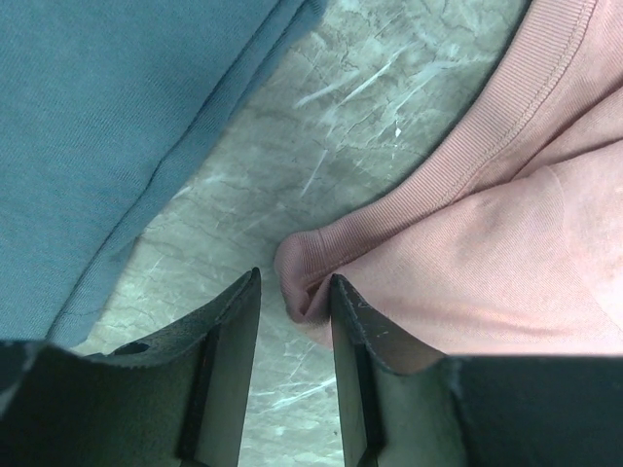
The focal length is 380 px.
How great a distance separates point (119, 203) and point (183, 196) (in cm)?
2.7

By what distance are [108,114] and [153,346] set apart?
0.07 m

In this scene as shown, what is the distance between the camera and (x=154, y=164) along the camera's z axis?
117 mm

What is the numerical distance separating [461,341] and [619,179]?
93mm

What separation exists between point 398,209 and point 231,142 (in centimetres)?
6.9

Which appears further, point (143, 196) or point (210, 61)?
point (143, 196)

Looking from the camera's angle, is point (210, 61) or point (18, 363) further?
point (210, 61)

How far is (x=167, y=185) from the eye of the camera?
0.12m

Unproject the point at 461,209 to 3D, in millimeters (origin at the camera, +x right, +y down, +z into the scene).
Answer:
(60, -10, 150)

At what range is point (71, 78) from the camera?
0.10 metres

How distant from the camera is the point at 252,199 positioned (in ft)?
0.48

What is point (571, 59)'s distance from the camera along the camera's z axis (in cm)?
13.0

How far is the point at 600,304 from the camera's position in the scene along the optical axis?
0.18 metres

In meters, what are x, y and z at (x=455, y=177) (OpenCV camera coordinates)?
(0.056, -0.023, 0.146)

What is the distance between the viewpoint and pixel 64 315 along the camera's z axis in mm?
136

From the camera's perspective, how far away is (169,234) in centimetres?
14.9

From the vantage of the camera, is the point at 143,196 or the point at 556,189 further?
the point at 556,189

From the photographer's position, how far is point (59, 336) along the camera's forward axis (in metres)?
0.14

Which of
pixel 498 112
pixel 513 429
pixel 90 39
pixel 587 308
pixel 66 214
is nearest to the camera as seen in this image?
pixel 513 429

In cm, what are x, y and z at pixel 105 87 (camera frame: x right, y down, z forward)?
(-5.5, -4.0, 10.1)

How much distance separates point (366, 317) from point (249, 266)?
7.6 centimetres

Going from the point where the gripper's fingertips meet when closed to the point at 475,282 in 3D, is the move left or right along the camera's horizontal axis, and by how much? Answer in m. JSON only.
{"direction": "right", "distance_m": 0.075}

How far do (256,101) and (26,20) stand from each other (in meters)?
0.06

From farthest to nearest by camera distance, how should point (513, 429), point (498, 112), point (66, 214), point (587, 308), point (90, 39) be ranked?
1. point (587, 308)
2. point (498, 112)
3. point (66, 214)
4. point (90, 39)
5. point (513, 429)

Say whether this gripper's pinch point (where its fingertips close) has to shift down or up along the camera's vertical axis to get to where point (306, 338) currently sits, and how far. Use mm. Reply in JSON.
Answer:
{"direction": "down", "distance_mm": 33}

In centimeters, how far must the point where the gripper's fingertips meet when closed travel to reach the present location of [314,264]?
1.3

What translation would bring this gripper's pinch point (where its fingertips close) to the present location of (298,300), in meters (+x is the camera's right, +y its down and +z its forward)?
(0.001, 0.009, 0.009)
